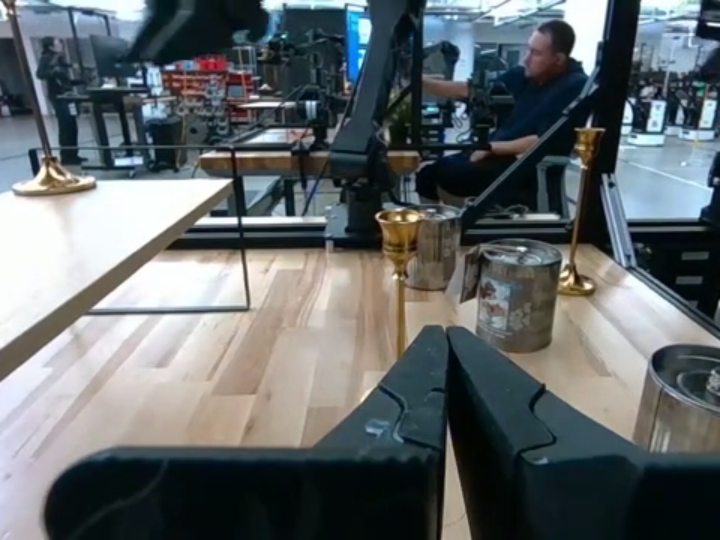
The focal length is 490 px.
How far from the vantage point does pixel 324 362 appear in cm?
46.3

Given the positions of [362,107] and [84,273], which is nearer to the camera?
[84,273]

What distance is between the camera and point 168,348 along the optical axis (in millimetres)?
500

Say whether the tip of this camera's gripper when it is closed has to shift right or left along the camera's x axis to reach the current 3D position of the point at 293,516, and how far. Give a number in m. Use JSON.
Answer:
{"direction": "left", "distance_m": 0.025}

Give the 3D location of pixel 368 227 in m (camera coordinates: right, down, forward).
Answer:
(0.014, -0.065, 0.744)

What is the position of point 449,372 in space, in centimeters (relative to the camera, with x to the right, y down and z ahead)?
(1.6, 1.8, 8.3)

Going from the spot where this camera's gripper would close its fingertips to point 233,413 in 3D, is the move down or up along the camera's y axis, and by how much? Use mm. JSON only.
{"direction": "down", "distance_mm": 95}

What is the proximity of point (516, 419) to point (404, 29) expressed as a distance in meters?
0.793

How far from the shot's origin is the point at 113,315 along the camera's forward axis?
0.570 m

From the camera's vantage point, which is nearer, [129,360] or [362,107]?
[129,360]

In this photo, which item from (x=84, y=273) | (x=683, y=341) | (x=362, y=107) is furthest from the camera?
(x=362, y=107)

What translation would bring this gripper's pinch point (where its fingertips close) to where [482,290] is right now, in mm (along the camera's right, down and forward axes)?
(103, 0, 370)

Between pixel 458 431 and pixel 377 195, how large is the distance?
0.655 meters

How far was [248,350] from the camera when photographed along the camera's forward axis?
489 mm

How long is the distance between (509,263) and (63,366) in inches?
16.83

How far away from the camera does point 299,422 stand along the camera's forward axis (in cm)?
38.5

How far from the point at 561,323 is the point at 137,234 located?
421 millimetres

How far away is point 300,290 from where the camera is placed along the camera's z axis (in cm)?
61.7

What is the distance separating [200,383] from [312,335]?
120 millimetres

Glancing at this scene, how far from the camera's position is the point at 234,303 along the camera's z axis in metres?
0.585

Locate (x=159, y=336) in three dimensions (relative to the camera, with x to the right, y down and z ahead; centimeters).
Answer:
(-20.6, 6.9, 52.3)

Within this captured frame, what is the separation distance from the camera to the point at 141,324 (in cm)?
54.9

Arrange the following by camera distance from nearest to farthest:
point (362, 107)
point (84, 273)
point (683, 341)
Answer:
point (84, 273), point (683, 341), point (362, 107)

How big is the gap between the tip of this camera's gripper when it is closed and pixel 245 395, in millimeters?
344

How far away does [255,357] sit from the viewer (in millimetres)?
477

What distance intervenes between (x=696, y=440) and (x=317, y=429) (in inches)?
9.98
